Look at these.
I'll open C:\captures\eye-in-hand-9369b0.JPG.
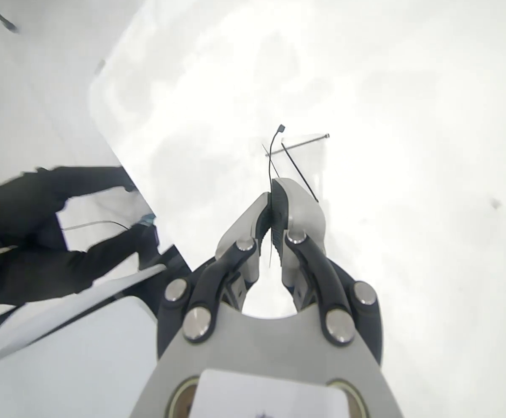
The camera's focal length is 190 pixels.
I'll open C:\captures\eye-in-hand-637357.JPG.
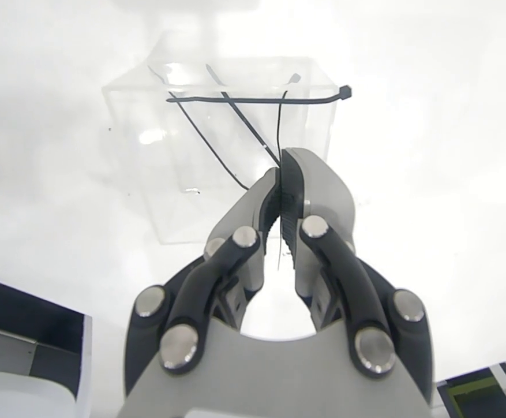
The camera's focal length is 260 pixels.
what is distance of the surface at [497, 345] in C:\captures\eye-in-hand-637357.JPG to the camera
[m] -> 0.409 metres
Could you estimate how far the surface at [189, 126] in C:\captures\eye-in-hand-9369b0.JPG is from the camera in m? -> 0.301 metres
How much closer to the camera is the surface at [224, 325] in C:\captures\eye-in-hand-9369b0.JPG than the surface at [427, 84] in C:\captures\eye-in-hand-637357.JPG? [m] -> 0.068 metres
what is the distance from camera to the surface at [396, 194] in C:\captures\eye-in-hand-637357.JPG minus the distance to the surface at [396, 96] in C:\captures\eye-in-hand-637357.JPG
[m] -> 0.055 metres
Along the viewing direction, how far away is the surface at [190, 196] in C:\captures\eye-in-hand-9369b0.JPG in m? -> 0.328 metres
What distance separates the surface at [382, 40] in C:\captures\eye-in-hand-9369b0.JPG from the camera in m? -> 0.185 metres
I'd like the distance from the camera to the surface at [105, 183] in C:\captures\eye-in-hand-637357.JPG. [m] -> 0.181 metres
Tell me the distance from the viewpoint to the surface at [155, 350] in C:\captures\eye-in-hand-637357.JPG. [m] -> 0.071 metres
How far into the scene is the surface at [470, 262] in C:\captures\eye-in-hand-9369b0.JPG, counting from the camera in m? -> 0.201 metres
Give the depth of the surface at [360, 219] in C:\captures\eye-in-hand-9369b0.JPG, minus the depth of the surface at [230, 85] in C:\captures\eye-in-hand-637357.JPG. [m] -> 0.101 metres
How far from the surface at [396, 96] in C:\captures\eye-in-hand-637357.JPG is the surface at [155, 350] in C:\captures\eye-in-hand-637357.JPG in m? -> 0.162 metres
